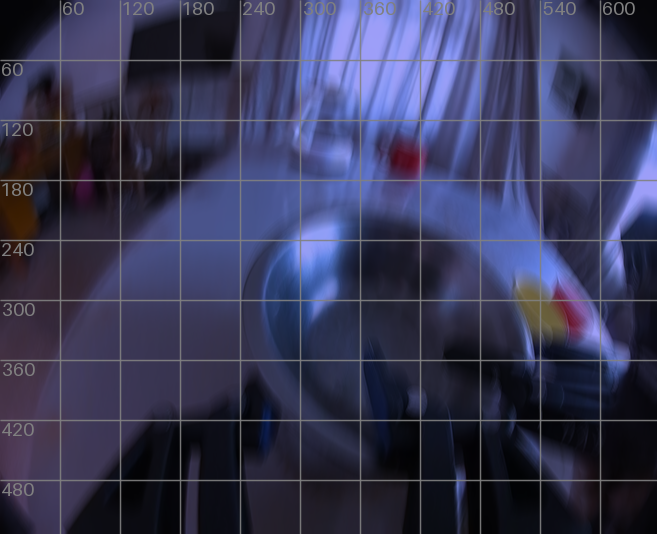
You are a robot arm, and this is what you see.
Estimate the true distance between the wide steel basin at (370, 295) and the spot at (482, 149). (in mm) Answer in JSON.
{"value_mm": 1757}
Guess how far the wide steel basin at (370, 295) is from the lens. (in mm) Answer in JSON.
{"value_mm": 183}
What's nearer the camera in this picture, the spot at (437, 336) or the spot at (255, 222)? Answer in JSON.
{"value": "spot at (437, 336)"}
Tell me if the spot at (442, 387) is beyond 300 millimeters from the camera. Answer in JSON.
{"value": false}
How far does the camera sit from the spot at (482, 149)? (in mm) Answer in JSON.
{"value_mm": 1269}
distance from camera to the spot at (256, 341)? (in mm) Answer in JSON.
{"value_mm": 93}
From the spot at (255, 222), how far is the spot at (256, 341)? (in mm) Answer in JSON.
{"value_mm": 230}
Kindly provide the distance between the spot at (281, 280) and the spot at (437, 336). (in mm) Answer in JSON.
{"value_mm": 122}
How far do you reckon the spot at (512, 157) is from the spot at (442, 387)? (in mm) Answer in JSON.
{"value_mm": 1912}
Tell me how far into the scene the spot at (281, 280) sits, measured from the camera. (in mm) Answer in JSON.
{"value_mm": 136}
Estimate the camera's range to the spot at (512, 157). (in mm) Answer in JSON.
{"value_mm": 1234}
